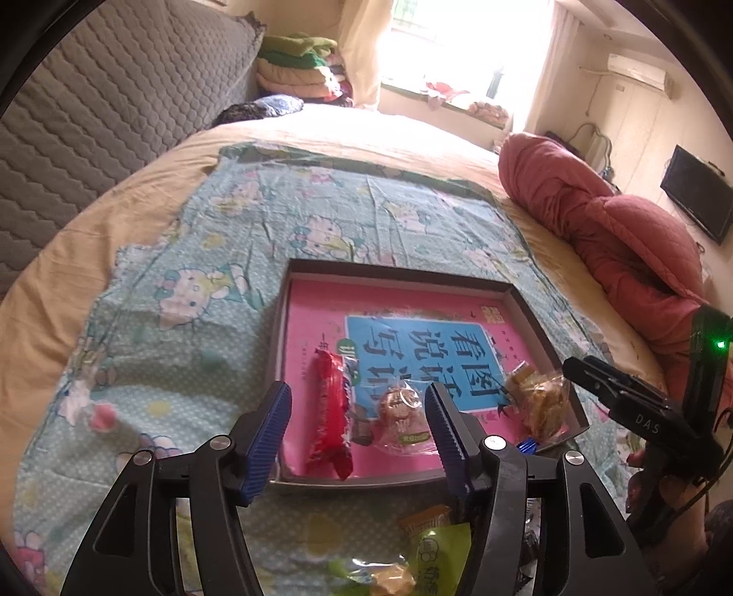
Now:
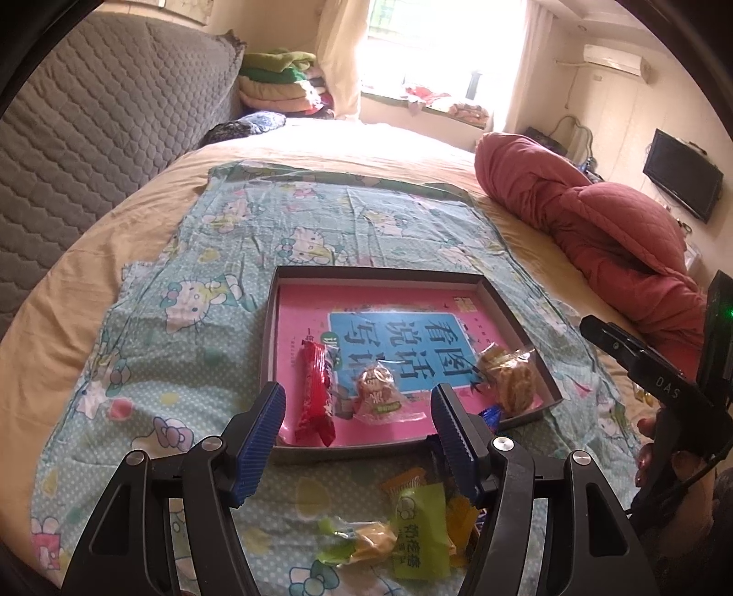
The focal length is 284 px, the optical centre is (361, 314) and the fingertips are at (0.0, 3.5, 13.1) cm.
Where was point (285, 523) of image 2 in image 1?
[291, 563]
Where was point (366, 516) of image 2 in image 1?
[381, 554]
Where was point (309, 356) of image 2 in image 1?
[324, 370]
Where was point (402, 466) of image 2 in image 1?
[423, 501]
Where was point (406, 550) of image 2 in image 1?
[422, 590]
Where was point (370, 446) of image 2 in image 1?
[393, 483]
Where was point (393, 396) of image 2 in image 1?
[422, 424]
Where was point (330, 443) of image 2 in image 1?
[346, 477]
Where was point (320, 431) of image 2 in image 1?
[335, 462]
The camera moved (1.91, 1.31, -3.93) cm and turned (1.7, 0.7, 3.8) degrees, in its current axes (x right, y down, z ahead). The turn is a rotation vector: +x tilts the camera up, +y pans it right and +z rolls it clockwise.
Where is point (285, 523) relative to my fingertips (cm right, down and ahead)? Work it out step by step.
Same point in image 1: (291, 563)
Lens distortion: too large to triangulate
Depth by eye ≈ 15.8 cm
Right of the camera ≈ -5.5 cm
Down from the camera ≈ 15.1 cm
From the fingertips = (right, down, depth) − fingertips = (-5.5, 15.1, 15.8) − (0.0, 3.5, 13.1) = (-5.5, 11.6, 2.7) cm
Is that point where the fingertips would close? no
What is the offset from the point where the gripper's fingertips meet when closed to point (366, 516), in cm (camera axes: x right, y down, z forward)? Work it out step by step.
Same point in image 1: (381, 554)
Lens distortion: too large to triangulate
Depth by eye ≈ 17.6 cm
Right of the camera ≈ 0.4 cm
Down from the camera ≈ 15.4 cm
From the fingertips = (right, down, depth) − fingertips = (0.4, 15.4, 17.6) − (0.0, 3.5, 13.1) = (0.4, 11.9, 4.5) cm
Is that point where the fingertips would close? no
